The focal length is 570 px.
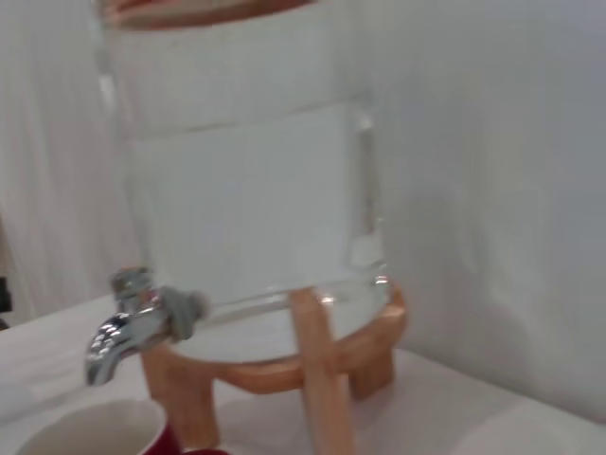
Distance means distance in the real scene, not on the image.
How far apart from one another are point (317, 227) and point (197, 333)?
9.7 cm

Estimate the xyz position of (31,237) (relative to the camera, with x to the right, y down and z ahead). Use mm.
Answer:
(-849, 22, 1768)

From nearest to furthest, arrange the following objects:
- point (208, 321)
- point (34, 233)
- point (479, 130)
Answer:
point (208, 321) → point (479, 130) → point (34, 233)

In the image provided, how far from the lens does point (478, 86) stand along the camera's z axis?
1.265ft

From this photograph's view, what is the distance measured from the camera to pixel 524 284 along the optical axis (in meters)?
0.41

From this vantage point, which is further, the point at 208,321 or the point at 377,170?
the point at 377,170

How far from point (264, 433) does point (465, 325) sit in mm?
180

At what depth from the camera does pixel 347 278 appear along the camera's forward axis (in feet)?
1.03

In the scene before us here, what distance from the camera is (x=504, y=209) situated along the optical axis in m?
0.40

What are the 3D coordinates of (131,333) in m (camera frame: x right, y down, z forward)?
(-0.095, 0.055, 0.308)

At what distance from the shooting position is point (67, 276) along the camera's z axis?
1.56 metres

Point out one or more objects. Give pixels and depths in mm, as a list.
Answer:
- faucet [128, 326]: 308 mm

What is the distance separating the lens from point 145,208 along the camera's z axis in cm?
32.0

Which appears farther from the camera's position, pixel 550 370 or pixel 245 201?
pixel 550 370

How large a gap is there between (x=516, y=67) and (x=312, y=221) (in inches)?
6.73

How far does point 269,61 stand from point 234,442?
0.925 feet

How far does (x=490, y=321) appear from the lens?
0.45 metres

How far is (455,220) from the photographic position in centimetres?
43.8
